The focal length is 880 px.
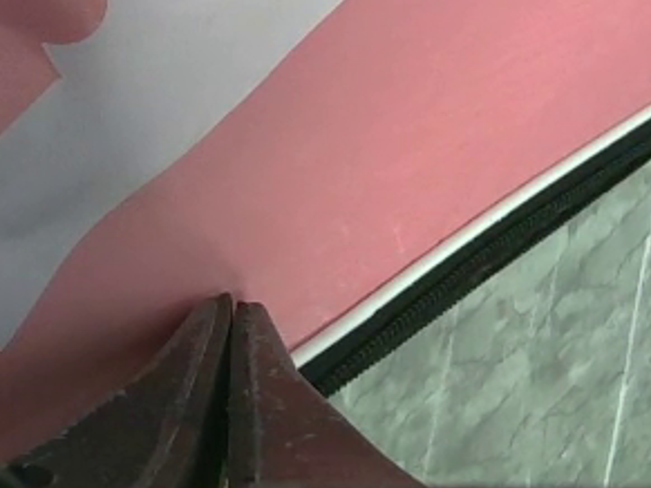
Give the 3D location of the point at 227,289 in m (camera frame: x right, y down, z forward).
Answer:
(-0.017, 0.008, 0.150)

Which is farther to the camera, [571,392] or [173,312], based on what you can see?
[571,392]

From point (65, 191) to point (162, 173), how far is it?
0.016 meters

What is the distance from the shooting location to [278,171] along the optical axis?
0.484ft

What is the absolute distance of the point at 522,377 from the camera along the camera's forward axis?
22.4cm

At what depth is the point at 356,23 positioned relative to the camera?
14.7 centimetres

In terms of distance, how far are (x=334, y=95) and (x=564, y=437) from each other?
13.5 cm

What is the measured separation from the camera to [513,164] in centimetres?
18.7

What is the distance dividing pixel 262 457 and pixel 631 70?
15.3 cm

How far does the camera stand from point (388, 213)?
168 millimetres

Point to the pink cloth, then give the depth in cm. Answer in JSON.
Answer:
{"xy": [3, 10], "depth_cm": 10.6}

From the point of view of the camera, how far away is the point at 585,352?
0.788 feet

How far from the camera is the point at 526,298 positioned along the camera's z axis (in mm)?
219

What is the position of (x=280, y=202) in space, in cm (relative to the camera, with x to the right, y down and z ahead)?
(-0.8, -0.7, 15.0)

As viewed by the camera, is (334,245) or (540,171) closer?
(334,245)

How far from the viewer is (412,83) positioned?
0.160 metres

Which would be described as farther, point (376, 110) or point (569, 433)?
point (569, 433)

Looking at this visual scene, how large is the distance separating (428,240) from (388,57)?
0.134 ft
